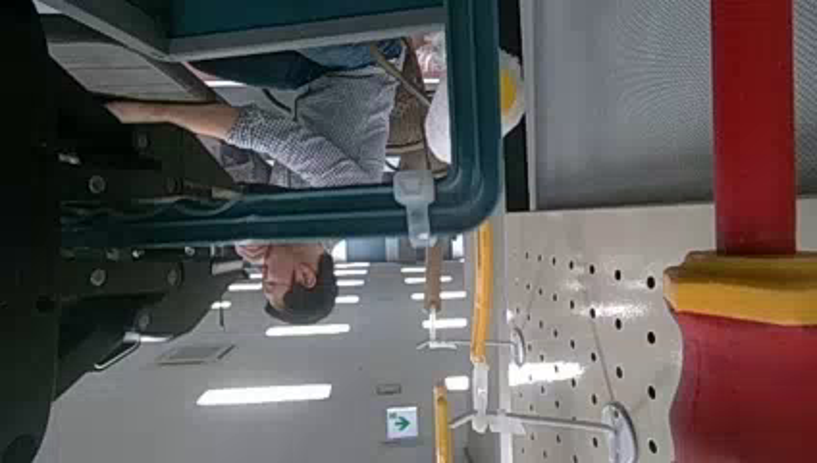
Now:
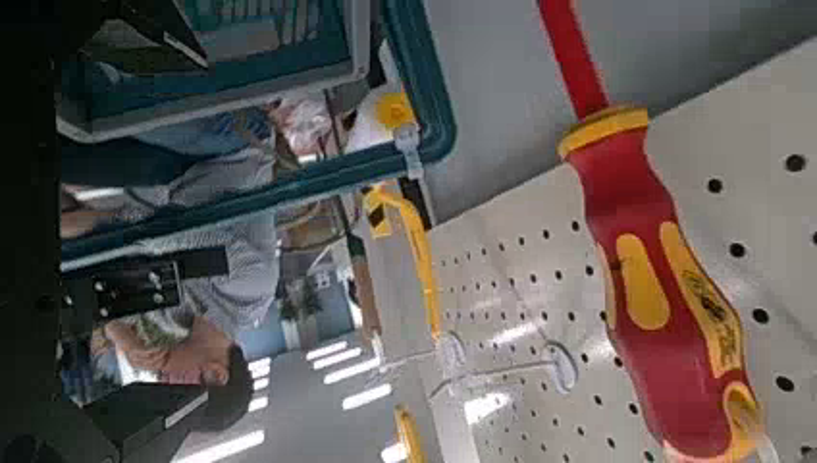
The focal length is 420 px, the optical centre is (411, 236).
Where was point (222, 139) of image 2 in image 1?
[350, 53]
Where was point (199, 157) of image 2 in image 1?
[328, 67]
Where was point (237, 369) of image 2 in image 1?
[326, 276]
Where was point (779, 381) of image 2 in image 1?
out of view
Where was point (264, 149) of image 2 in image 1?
[390, 70]
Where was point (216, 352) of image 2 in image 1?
[308, 257]
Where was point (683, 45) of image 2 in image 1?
out of view
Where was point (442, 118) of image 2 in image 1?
[480, 163]
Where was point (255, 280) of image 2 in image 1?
hidden
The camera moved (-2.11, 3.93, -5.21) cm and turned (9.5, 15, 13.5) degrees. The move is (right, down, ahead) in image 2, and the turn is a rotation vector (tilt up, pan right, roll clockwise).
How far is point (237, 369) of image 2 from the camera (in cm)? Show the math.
Match in image 1: (326, 276)
Lens distortion: small
Corrected for the turn = (326, 276) rotated by (-9.5, -15, -13.5) degrees = (220, 391)
Shift in y = 391 - 369 = 22 px
Pixels from centre = 391 - 236 = 155 px
Depth = (focal length * move down - pixels from centre * move ahead) / shift = (420 * 3.93 - 155 * (-5.21)) / 22 = (1650.6 - (-807.55)) / 22 = 2458.15 / 22 = 111.7 cm
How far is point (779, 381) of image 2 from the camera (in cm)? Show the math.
Match in image 1: out of view, so can't triangulate
Estimated depth ≈ 17.5 cm
